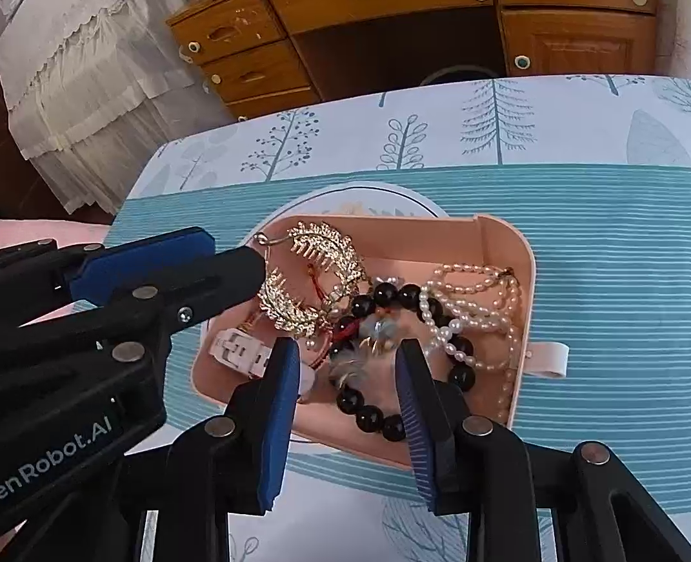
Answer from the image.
depth of the box at 511,258
Reply in plain English. It's 197 millimetres away.
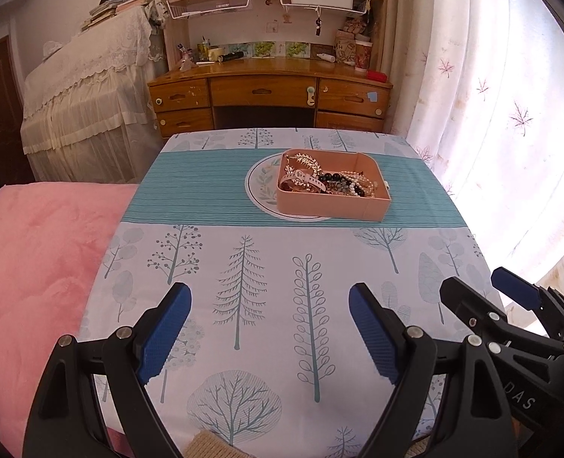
depth of the tray at 331,208
Reply in plain English. It's 342 millimetres away.
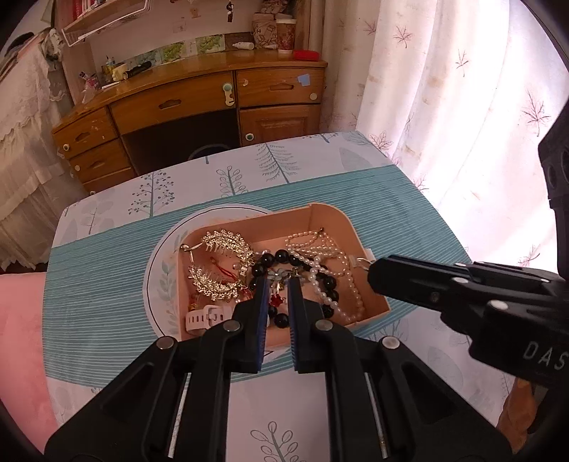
depth of the white watch strap at 206,316
Reply in plain English. It's 146 millimetres away.
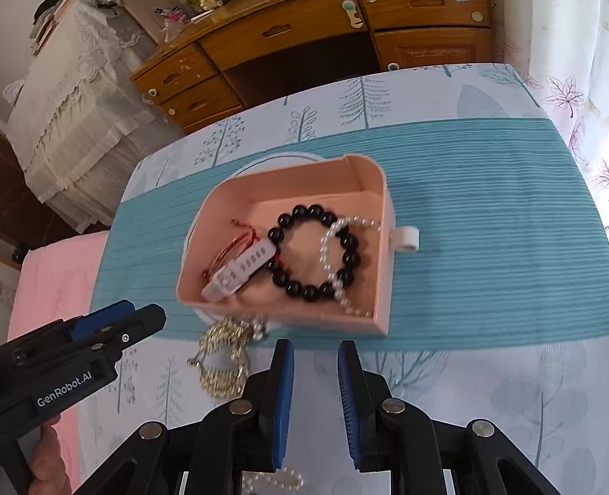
depth of the pink tray at 386,256
Reply in plain English. It's 212 millimetres away.
